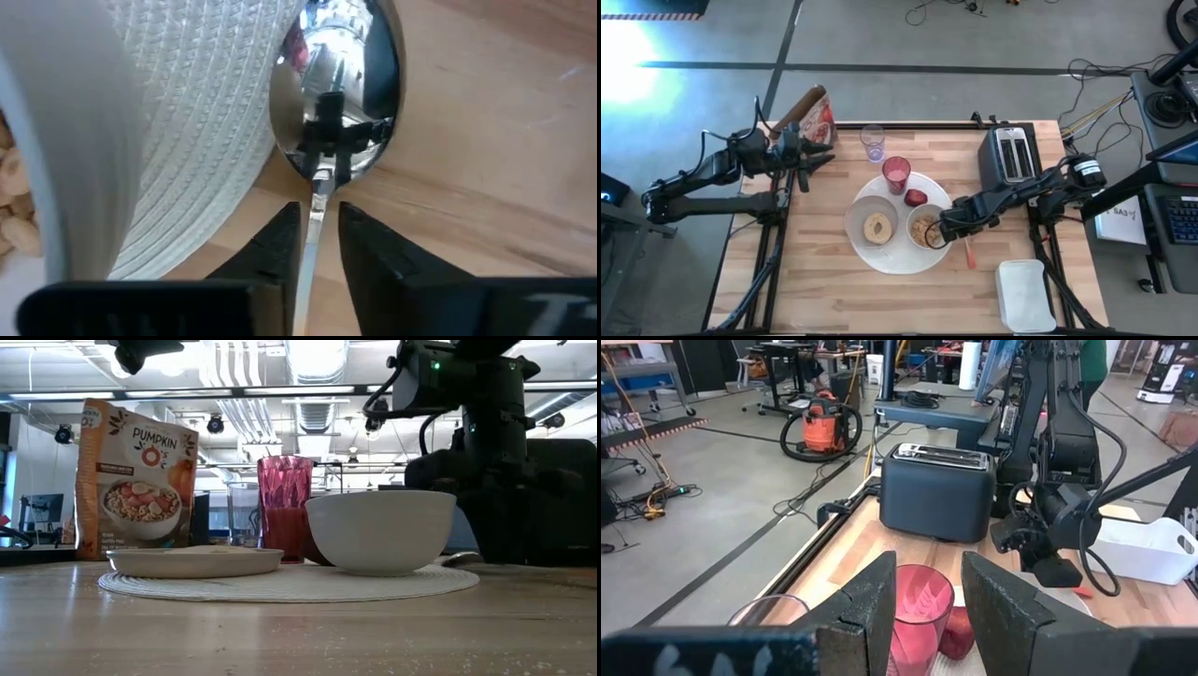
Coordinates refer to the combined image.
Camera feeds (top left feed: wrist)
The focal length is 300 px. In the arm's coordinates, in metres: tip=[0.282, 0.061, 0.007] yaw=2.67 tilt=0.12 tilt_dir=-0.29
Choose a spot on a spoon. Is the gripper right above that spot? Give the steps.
Spoon: pixel (337, 103)
Where the gripper would land: (333, 215)
Error right in the image ≈ 0.001 m
Error up in the image ≈ 0.043 m
Image right, in the arm's axes = (cos(yaw), sin(yaw)) = (cos(2.67), sin(2.67)) = (-0.891, 0.454)
Image up, in the arm's axes = (-sin(yaw), cos(yaw)) = (-0.454, -0.891)
Move = error right · image right + error up · image up = 0.001 · (-0.891, 0.454) + 0.043 · (-0.454, -0.891) = (-0.020, -0.038) m
Goal = tip + move = (0.282, 0.061) + (-0.020, -0.038) = (0.262, 0.023) m
Length of the move = √((-0.020)² + (-0.038)²) = 0.043 m
Lined up (within 0.02 m)? 0.043 ≥ 0.02, so no
